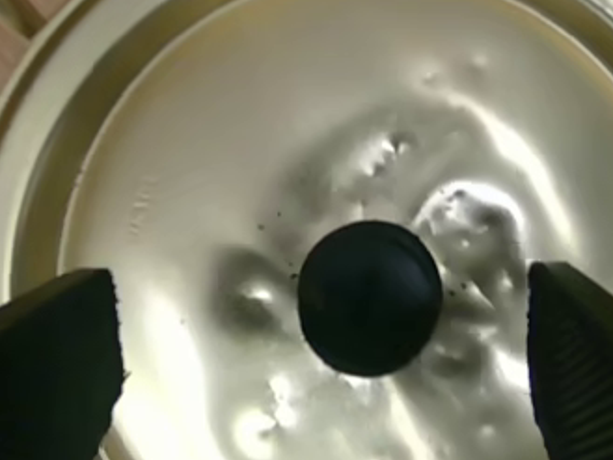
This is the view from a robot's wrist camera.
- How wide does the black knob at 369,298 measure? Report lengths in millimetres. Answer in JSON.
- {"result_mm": 25}
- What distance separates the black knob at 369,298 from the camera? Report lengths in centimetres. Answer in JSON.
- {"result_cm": 12.1}
